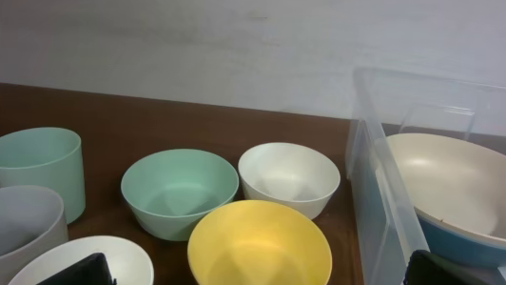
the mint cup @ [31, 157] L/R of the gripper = Left
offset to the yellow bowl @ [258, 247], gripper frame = 0.004m left, then 0.142m down, then 0.167m forward
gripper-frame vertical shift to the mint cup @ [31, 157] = 0.064m down
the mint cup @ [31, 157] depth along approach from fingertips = 0.209m
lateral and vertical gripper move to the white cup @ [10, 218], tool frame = 0.196m left, then 0.075m down
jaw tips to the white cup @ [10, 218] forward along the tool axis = 0.122m
